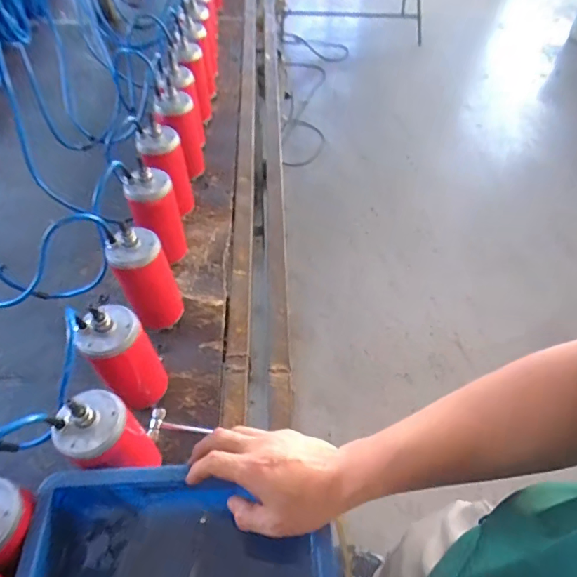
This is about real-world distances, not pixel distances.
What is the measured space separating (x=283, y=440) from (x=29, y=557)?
0.868 ft

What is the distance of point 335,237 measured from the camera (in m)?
1.833

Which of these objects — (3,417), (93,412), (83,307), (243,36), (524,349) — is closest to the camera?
(93,412)

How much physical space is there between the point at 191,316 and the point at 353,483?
0.444 m

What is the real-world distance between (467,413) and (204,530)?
1.064 ft

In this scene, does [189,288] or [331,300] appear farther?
[331,300]

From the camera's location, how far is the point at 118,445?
59.1 cm

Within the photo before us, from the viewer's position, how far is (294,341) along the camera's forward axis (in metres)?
1.579

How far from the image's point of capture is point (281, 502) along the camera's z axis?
1.320 ft

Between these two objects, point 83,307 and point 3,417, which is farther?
point 83,307

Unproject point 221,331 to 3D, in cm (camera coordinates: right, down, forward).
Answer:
(-11.1, 7.1, 73.4)

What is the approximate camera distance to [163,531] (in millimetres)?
496

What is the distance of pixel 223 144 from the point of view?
106.5 cm

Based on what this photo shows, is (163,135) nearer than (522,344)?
Yes

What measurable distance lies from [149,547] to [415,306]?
4.540 ft

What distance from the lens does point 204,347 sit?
718 millimetres

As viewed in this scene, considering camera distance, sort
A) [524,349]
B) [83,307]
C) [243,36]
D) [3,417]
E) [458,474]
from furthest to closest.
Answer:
[524,349] > [243,36] > [83,307] > [3,417] > [458,474]

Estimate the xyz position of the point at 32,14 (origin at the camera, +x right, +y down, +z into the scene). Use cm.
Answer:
(-41.0, -43.9, 71.1)

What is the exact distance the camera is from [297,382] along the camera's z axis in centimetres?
149.3

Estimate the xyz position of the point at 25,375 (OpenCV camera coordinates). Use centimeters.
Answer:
(-40.7, 13.4, 68.8)

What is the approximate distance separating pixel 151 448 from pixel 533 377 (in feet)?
1.567

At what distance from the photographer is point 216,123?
1104 mm

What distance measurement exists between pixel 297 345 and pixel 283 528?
3.854 ft
